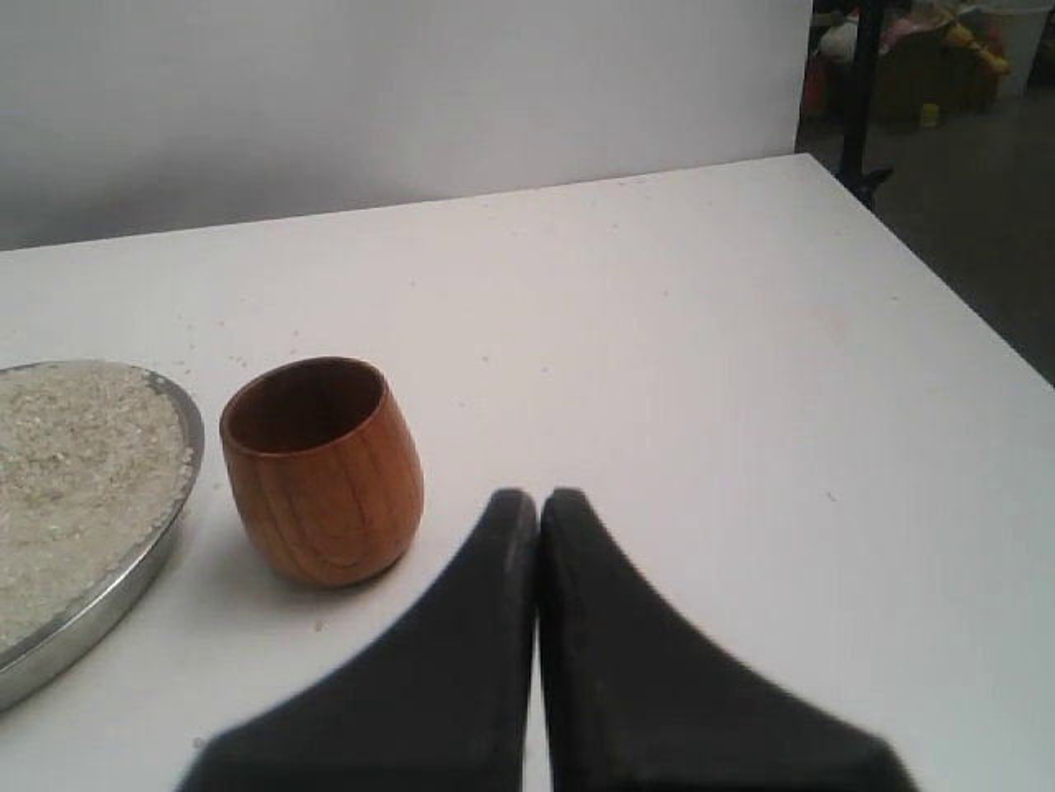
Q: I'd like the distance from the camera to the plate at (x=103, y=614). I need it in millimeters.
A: About 326 mm from the camera.
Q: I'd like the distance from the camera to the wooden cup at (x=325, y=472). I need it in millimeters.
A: About 308 mm from the camera.
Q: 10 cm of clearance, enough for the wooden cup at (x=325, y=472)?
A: Yes.
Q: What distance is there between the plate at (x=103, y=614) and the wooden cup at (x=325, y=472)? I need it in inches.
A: About 4.3 in apart.
